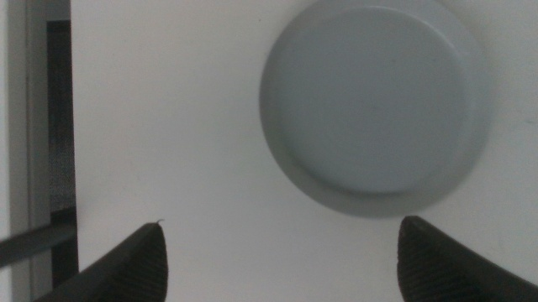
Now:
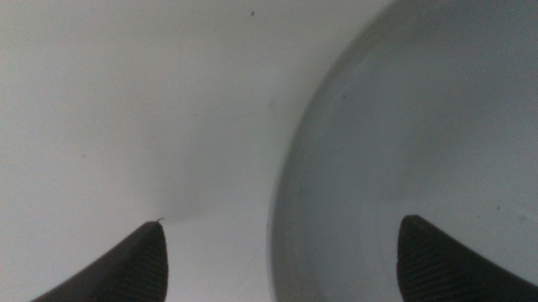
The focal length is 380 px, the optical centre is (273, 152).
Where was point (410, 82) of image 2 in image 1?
[330, 51]
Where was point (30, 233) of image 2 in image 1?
[169, 106]
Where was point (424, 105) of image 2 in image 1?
[336, 61]
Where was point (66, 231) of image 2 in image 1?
[183, 106]
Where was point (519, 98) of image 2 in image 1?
[381, 59]
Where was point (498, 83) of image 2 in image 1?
[370, 52]
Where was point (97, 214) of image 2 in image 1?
[196, 99]
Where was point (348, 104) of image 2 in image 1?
[303, 59]
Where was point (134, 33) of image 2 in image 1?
[220, 29]
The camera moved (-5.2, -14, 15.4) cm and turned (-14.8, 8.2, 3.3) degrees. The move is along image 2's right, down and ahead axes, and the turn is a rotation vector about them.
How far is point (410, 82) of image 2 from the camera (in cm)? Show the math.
In image 1: (330, 51)
Lens distortion: small
Corrected for the turn = (330, 51) rotated by (14.8, -8.2, -3.3) degrees = (269, -65)
Disparity in y = -65 - 82 = -147 px
Pixels from centre = -65 - 152 = -217 px
Depth = (focal length * move down - pixels from centre * move ahead) / disparity = (380 * (-14) - (-217) * 15.4) / (-147) = (-5320 - (-3341.8)) / (-147) = -1978.2 / (-147) = 13.5 cm
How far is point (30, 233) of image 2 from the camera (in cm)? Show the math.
In image 1: (169, 106)
Lens distortion: small
Corrected for the turn = (169, 106) rotated by (14.8, -8.2, -3.3) degrees = (92, 4)
Disparity in y = 4 - 233 = -229 px
Pixels from centre = 4 - 152 = -148 px
Depth = (focal length * move down - pixels from centre * move ahead) / disparity = (380 * (-14) - (-148) * 15.4) / (-229) = (-5320 - (-2279.2)) / (-229) = -3040.8 / (-229) = 13.3 cm
